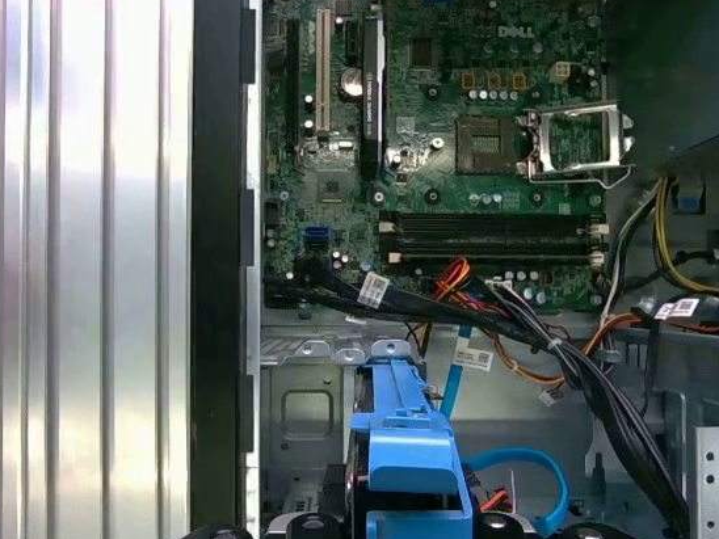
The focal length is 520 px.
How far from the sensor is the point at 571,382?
0.309 m

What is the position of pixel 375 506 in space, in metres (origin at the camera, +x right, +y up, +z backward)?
(0.004, -0.052, -0.112)

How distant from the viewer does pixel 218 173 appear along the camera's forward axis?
21.1 cm

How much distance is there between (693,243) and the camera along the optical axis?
38.8 cm

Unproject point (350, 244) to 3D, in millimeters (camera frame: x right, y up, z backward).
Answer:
(-6, 17, -370)

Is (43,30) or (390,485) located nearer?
(390,485)

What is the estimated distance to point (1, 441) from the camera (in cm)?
37.2

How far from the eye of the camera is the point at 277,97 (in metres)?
0.374

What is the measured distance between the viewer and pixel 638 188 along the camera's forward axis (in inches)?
15.26

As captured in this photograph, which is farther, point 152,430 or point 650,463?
point 152,430

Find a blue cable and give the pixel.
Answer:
(560, 489)

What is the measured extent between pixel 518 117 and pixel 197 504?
1.059 feet

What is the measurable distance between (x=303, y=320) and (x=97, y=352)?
0.501 feet

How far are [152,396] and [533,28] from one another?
1.268ft

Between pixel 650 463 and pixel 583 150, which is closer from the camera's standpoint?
pixel 650 463

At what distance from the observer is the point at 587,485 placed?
380mm

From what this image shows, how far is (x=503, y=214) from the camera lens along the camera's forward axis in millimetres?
369

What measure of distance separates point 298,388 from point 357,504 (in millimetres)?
269
